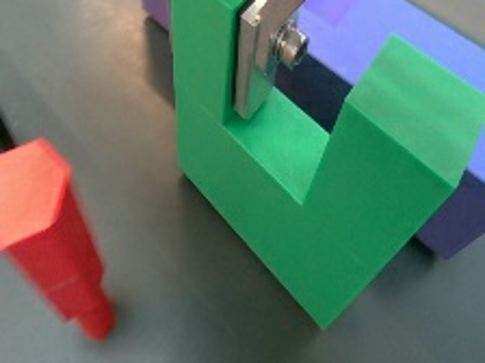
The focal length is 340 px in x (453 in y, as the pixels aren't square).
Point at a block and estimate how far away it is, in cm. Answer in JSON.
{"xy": [24, 204], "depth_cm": 8.0}
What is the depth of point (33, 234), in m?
0.078
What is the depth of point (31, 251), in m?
0.082
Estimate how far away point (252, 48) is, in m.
0.116
